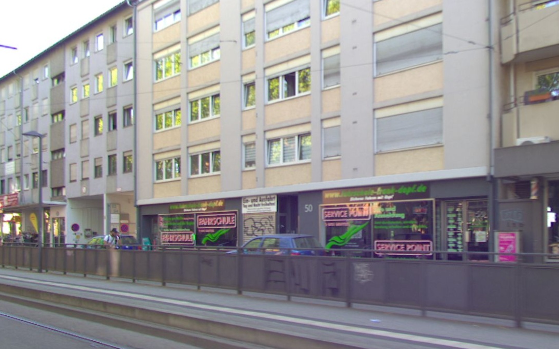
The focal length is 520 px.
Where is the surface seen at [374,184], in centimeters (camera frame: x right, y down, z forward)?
(352, 36, 1891)

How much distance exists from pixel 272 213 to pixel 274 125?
376 cm

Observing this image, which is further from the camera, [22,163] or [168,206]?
[22,163]

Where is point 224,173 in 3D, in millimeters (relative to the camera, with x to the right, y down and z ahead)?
(-2630, -3, 25603)

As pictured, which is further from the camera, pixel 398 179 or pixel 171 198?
pixel 171 198

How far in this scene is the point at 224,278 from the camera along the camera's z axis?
35.2ft

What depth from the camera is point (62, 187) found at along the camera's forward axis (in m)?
39.8

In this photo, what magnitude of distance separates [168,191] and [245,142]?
268 inches

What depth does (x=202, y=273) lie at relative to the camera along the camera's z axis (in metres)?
11.3

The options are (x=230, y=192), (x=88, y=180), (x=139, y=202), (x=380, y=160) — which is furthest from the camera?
(x=88, y=180)

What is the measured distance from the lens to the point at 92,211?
40879mm

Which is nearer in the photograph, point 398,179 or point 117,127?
point 398,179

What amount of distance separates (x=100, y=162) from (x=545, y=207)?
1141 inches

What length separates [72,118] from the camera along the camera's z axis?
39.3 m

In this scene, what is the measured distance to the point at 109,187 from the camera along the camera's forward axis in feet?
113

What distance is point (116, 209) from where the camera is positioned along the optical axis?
3529cm

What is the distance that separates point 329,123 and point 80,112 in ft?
77.2

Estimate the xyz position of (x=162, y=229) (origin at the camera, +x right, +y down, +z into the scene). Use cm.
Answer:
(-675, 314, 3079)

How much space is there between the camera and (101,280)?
48.1 feet

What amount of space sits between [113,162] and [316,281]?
3149cm

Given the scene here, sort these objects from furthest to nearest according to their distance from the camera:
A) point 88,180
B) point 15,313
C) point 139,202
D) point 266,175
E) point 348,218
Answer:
point 88,180
point 139,202
point 266,175
point 348,218
point 15,313

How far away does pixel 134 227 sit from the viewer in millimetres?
35846

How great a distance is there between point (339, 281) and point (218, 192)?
1802 centimetres
